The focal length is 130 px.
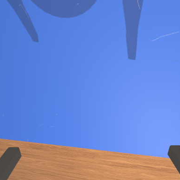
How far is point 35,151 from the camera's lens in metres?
1.447

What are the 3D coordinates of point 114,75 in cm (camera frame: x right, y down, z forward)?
(3.2, -1.9, 16.7)

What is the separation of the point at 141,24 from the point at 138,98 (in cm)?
9.0

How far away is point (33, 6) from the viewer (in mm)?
173

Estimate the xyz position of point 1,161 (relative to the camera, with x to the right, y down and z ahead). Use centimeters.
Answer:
(-5.2, 4.2, 7.8)

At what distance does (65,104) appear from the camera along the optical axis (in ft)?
0.664

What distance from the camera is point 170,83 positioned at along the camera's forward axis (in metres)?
0.150

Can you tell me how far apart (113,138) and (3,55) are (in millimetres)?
217

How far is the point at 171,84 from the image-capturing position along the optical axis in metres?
0.150

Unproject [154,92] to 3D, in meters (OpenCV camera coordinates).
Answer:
(0.083, 0.003, 0.158)

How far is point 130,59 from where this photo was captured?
156 millimetres

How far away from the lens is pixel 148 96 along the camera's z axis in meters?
0.162

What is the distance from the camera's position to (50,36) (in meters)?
0.178

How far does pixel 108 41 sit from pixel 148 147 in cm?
16.1

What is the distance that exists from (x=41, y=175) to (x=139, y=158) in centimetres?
119.2

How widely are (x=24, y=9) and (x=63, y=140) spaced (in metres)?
0.209

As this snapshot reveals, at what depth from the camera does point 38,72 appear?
200 mm

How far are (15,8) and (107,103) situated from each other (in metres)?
0.184
